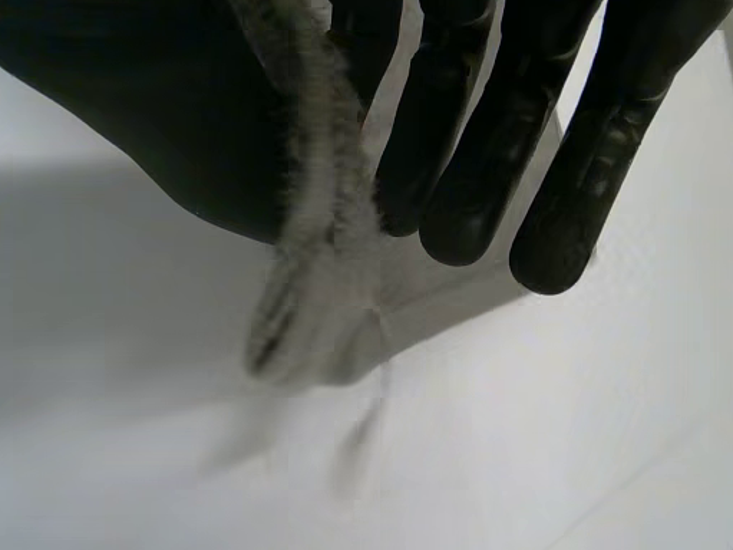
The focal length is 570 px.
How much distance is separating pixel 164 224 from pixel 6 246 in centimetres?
5.4

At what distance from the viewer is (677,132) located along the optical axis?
530 mm

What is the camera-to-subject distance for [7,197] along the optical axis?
0.632 feet

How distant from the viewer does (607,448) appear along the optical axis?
39.1 centimetres

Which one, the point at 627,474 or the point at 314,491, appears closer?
the point at 314,491

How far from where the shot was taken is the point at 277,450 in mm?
244

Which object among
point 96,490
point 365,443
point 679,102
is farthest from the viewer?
point 679,102

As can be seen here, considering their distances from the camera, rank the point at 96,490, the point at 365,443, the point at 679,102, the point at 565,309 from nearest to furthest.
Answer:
the point at 96,490 → the point at 365,443 → the point at 565,309 → the point at 679,102

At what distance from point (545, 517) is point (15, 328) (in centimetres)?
30.7

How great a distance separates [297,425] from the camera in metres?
0.251

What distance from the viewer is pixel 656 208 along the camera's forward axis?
47.8 centimetres

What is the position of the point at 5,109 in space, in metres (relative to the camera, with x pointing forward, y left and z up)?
(0.194, 0.123, 0.056)

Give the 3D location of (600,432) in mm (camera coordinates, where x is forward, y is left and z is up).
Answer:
(389, -163, -110)

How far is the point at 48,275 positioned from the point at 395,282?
0.158 metres

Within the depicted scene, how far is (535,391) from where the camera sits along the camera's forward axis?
0.351 meters

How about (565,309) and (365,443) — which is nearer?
(365,443)

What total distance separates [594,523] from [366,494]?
7.74 inches

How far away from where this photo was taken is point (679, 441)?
45.6 centimetres

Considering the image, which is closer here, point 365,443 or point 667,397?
point 365,443

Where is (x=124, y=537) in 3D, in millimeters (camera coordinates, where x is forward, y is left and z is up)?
(205, 88, -96)

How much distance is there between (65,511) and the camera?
0.195 m

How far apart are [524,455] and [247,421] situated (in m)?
0.183

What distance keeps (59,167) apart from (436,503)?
0.235m
